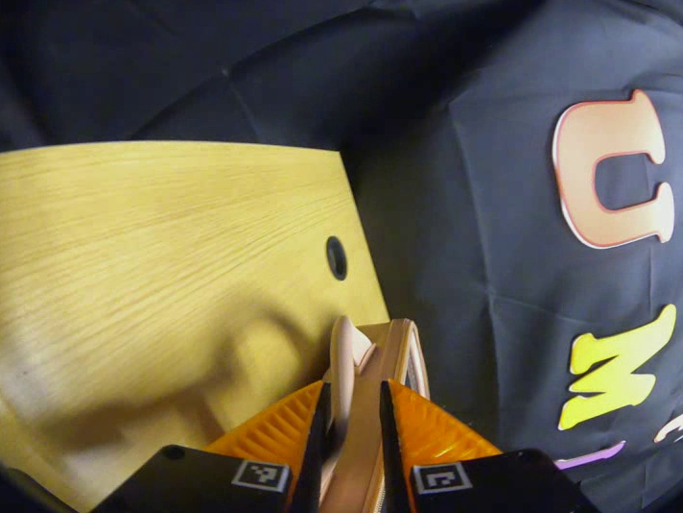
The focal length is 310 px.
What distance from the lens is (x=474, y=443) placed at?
7.7 cm

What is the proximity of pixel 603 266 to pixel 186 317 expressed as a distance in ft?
1.871

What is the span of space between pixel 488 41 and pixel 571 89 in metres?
0.151

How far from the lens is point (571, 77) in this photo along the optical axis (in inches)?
11.08

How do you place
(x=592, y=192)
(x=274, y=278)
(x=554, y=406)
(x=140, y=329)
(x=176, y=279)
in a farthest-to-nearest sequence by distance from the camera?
(x=554, y=406)
(x=592, y=192)
(x=274, y=278)
(x=176, y=279)
(x=140, y=329)

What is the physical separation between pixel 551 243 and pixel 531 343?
8.39 inches

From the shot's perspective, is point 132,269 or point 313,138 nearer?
point 132,269

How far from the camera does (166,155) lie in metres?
0.147

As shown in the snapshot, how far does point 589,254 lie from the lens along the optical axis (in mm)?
374

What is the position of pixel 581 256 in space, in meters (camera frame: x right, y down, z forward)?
(0.387, 0.002, 0.380)

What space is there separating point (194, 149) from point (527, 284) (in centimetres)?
48.7

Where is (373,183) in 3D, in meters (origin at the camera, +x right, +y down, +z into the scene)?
(0.048, -0.127, 0.450)

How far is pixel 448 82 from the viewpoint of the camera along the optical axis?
0.350 metres

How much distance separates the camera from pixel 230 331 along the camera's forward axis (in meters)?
0.175

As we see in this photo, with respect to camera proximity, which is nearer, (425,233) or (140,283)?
(140,283)

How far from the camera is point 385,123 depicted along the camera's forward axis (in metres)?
0.410

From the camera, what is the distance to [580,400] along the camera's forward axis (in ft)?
1.486

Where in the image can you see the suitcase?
(369, 384)
